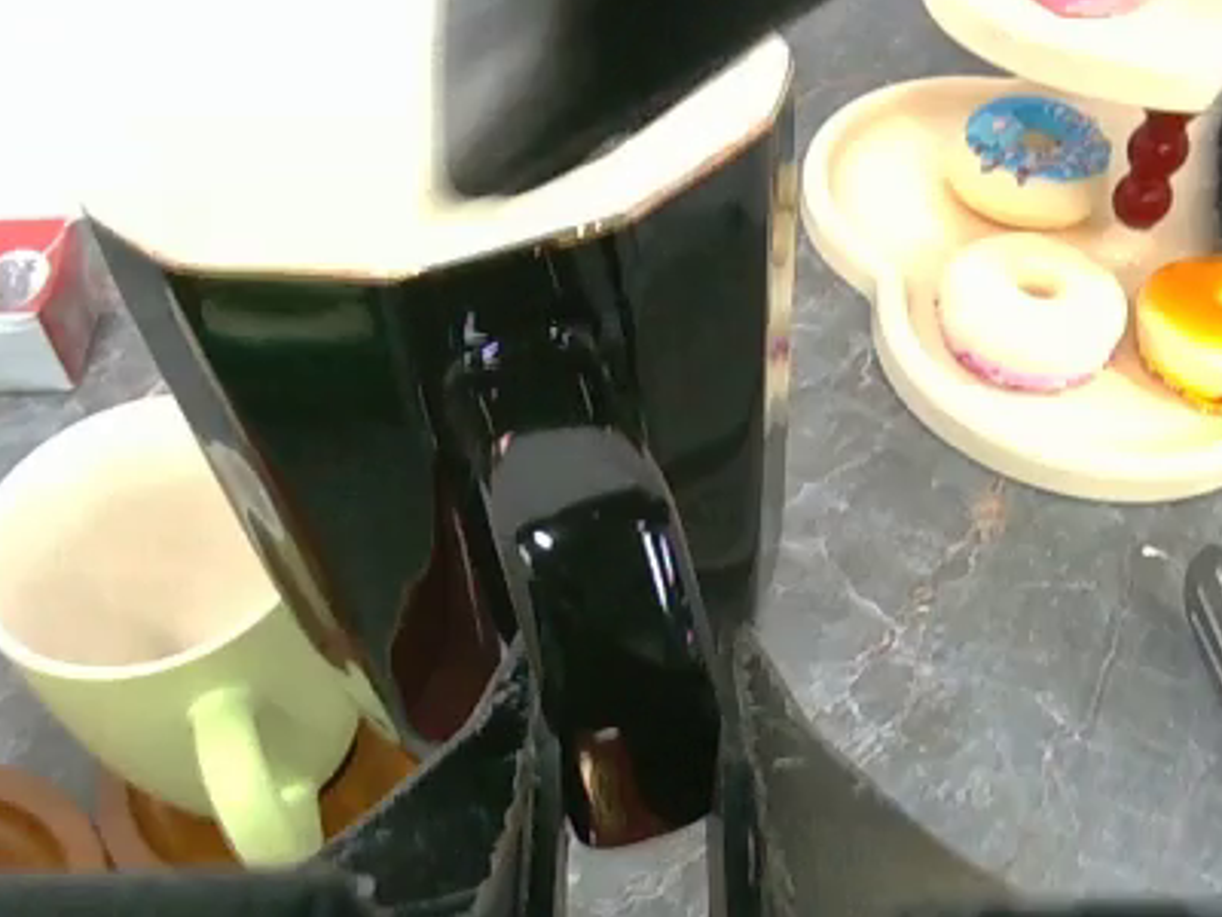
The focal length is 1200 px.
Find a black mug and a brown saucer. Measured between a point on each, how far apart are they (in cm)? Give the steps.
Black mug: at (490, 429), depth ≈ 11.5 cm
Brown saucer: at (35, 832), depth ≈ 33.3 cm
Difference across the image ≈ 19.0 cm
Depth difference = 33.3 - 11.5 = 21.8 cm
Straight-line distance = √(difference across the image² + depth difference²) = √(19.0² + 21.8²) = 28.9 cm
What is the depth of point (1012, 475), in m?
0.429
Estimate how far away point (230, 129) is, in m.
0.129
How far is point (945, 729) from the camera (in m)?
0.368
